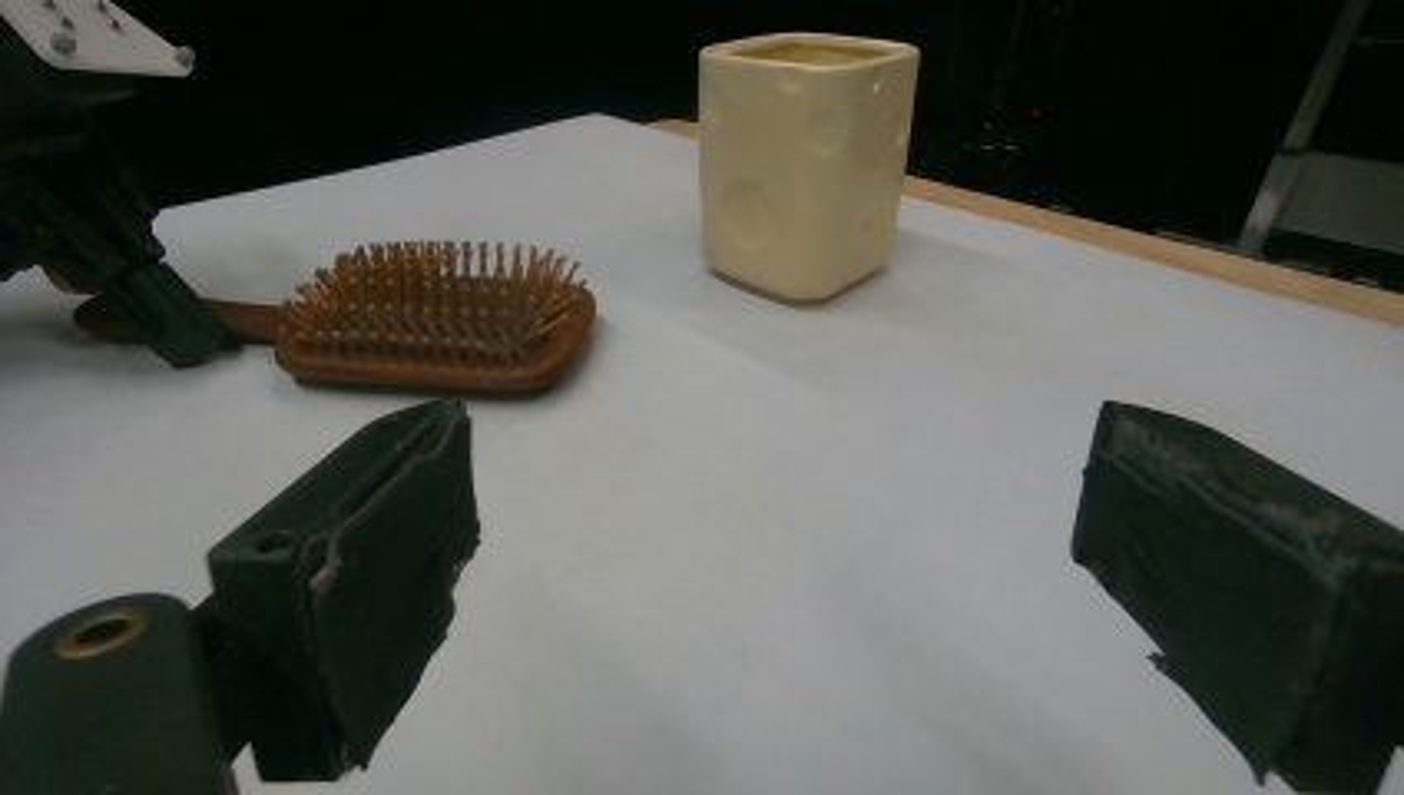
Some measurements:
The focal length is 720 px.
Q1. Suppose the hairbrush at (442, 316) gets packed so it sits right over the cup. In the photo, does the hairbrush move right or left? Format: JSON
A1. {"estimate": "right"}

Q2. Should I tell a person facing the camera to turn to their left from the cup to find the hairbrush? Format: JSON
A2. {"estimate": "no"}

